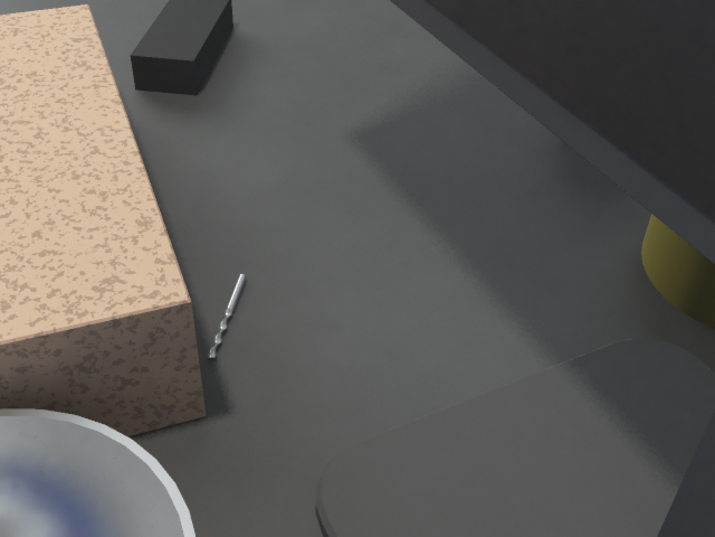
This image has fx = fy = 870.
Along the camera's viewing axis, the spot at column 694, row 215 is 211 millimeters out.
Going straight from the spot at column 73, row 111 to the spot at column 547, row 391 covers 234 millimeters.
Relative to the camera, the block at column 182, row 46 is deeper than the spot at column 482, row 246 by 99 millimeters.
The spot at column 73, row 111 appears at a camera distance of 383 millimeters.
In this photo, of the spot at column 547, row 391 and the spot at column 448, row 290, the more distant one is the spot at column 448, row 290.
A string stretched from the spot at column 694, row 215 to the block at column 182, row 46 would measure 375 millimeters.
